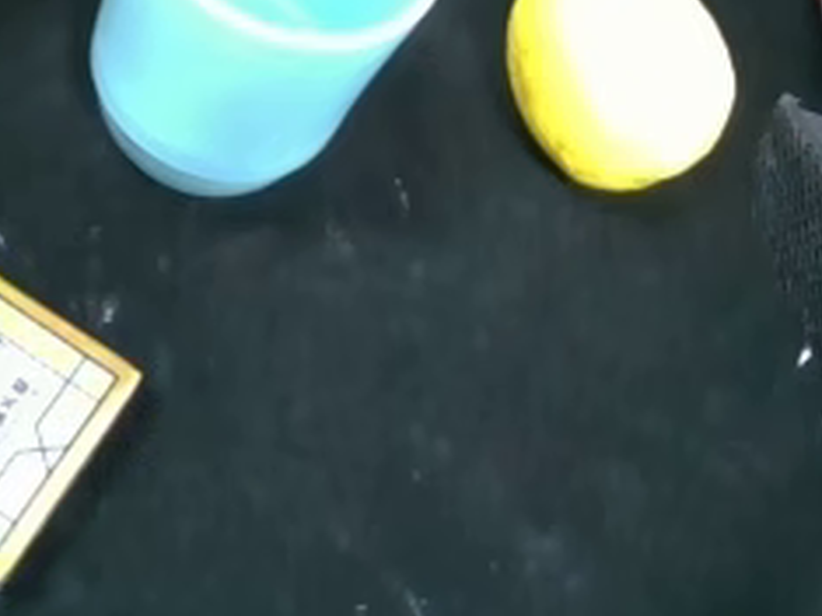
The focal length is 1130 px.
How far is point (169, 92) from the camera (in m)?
0.290
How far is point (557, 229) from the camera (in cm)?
36.1
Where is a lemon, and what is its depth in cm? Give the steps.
Location: (624, 75)
Edge pixels: (508, 70), (732, 70)
Apparent span = 732 - 508 = 224 px
Physical span: about 6.7 cm
Depth = focal length * physical span / apparent span = 1130 * 6.7 / 224 = 33.8 cm
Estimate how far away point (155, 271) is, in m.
0.319
